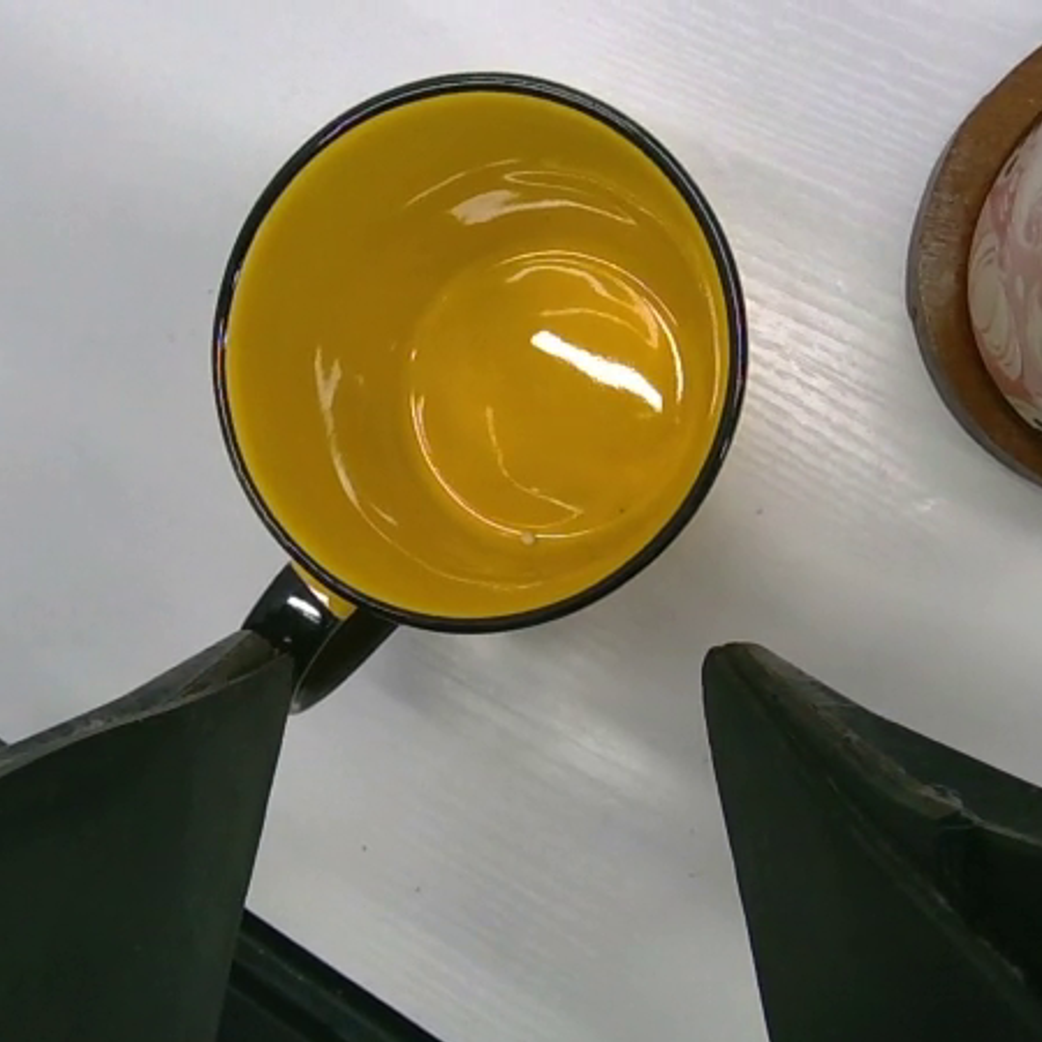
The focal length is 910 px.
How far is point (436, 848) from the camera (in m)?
0.243
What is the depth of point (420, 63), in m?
0.228
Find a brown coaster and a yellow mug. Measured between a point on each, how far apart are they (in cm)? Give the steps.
Brown coaster: at (1031, 91), depth ≈ 18.9 cm
Yellow mug: at (480, 336), depth ≈ 20.2 cm
Offset across the image ≈ 12.6 cm
Depth offset = 20.2 - 18.9 = 1.3 cm
Straight-line distance = √(offset across the image² + depth offset²) = √(12.6² + 1.3²) = 12.7 cm
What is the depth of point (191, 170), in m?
0.244
